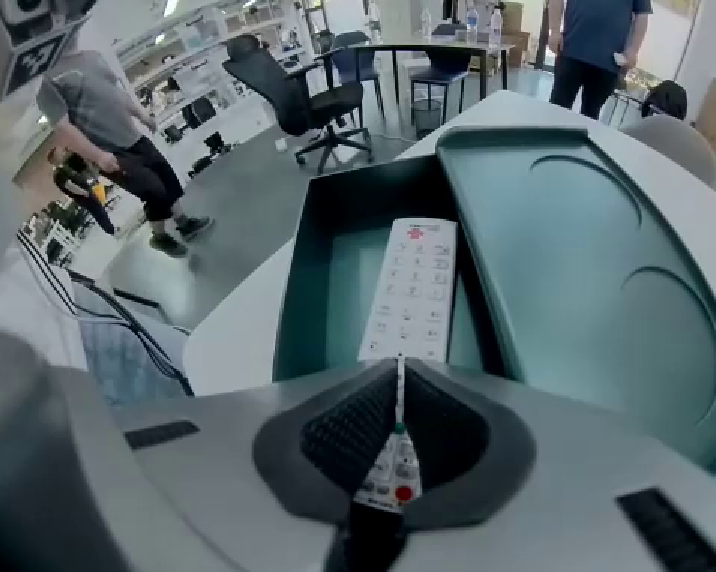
<question>Can you tell how far the surface at (592,108) is from the camera, in m? A rough figure will do.</question>
<answer>0.7 meters</answer>
<question>Work out how far the surface at (461,59) is from the surface at (361,129). I need it in m. A rough figure will do.</question>
<answer>1.0 meters</answer>
<question>At what distance from the camera does the surface at (386,117) appear, in m? A rough figure will do.</question>
<answer>1.8 meters</answer>
<question>Could you figure out which of the surface at (461,59) and the surface at (348,59) is farther away?</question>
<answer>The surface at (348,59)</answer>
<question>Need the closer of the surface at (455,68) and the surface at (404,39) to the camera.</question>
<answer>The surface at (404,39)</answer>
<question>The surface at (348,59) from the surface at (455,68), distance, in m? A rough figure will do.</question>
<answer>0.9 meters</answer>
<question>Estimate how far from the lens the surface at (361,129) is. I need it in m. A rough figure will do.</question>
<answer>1.6 meters</answer>
